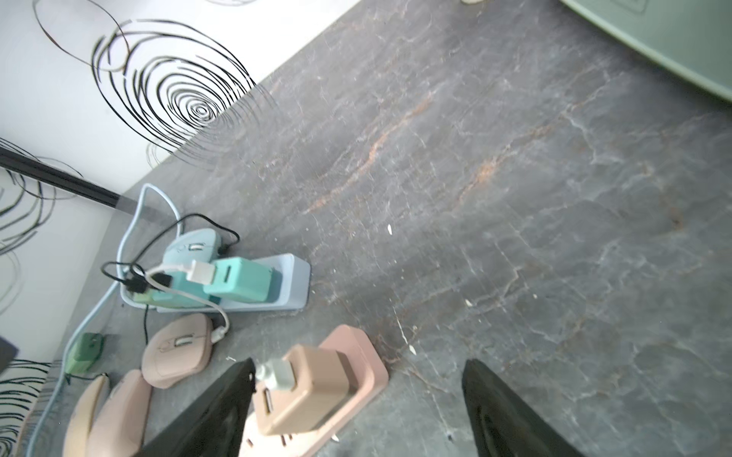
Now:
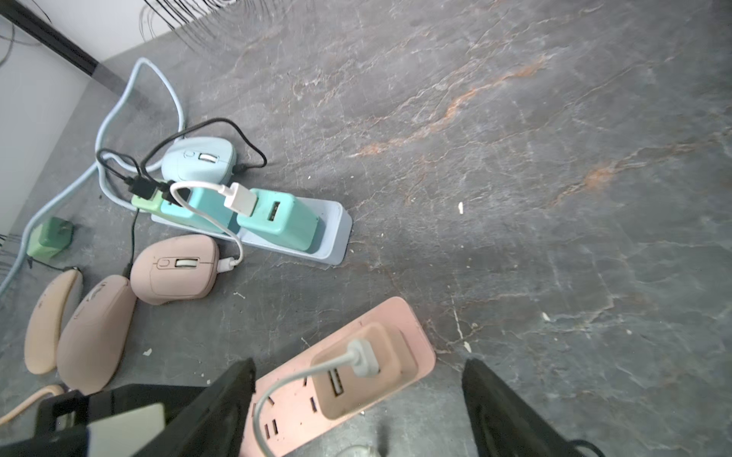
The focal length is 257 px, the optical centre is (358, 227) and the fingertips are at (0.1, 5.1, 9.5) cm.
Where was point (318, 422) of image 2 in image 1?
[288, 454]
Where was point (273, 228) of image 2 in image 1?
[227, 288]
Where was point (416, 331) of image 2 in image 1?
[355, 348]
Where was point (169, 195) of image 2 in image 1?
[153, 284]
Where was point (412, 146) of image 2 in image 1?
[348, 190]
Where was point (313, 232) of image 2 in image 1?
[268, 283]
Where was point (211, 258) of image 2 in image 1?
[204, 331]
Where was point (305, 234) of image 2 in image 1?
[261, 286]
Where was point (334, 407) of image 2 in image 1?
[267, 425]
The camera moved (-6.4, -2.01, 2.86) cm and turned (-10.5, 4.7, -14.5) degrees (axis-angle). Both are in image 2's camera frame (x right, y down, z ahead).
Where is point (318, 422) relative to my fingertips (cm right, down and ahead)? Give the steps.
Same point in image 1: (288, 454)
Lens distortion: small
Without the rotation = (288, 454) rotated by (10.5, -4.7, 14.5) degrees = (230, 363)
Parallax in x = 230 - 318 = -88 px
Pixels from centre = 230 - 358 = -128 px
Depth = (focal length * move right - pixels from centre * move ahead) / parallax = (257 * (-6.4) - (-128) * 2.86) / (-88) = (-1644.8 - (-366.08)) / (-88) = -1278.72 / (-88) = 14.5 cm
Right of the camera ≈ -2.2 cm
Down from the camera ≈ 10.3 cm
From the fingertips = (right, down, depth) - fingertips = (-2.2, 10.3, 14.5) - (0.1, 5.1, 9.5) = (-2.3, 5.2, 5.0) cm
Is that point where the fingertips would close? no
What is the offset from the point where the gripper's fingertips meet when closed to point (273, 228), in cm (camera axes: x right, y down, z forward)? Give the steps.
Same point in image 1: (227, 288)
Lens distortion: small
Without the rotation = (227, 288) rotated by (10.5, -4.7, 14.5) degrees = (196, 204)
Parallax in x = 196 - 273 = -77 px
Pixels from centre = 196 - 358 = -162 px
Depth = (focal length * move right - pixels from centre * move ahead) / parallax = (257 * (-6.4) - (-162) * 2.86) / (-77) = (-1644.8 - (-463.32)) / (-77) = -1181.48 / (-77) = 15.3 cm
Right of the camera = (x - centre x) * depth / focal length = (273 - 358) * 15.3 / 257 = -5.1 cm
Down from the camera = (y - centre y) * depth / focal length = (228 - 227) * 15.3 / 257 = 0.1 cm
From the fingertips = (right, down, depth) - fingertips = (-5.1, 0.1, 15.3) - (0.1, 5.1, 9.5) = (-5.2, -5.0, 5.8) cm
Is that point where the fingertips would close? no
